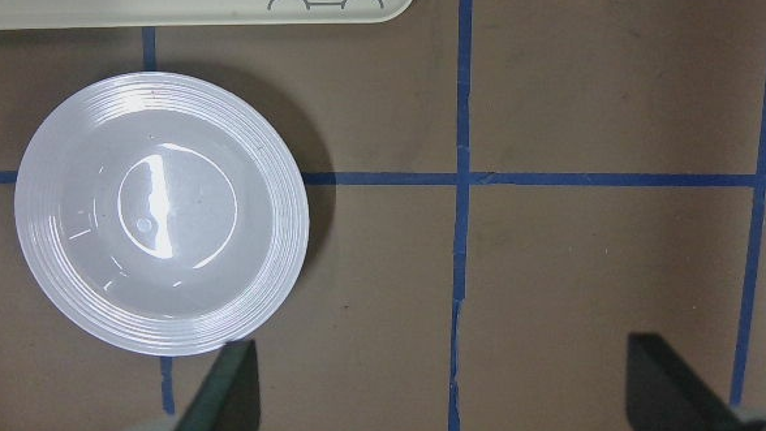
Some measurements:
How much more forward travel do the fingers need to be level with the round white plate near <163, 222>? 324 millimeters
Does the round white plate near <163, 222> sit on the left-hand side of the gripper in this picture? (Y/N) Y
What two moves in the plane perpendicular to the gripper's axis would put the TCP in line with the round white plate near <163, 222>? left: 199 millimeters / down: 45 millimeters
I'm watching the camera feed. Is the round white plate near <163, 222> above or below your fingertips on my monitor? above
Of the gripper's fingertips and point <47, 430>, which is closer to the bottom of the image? point <47, 430>
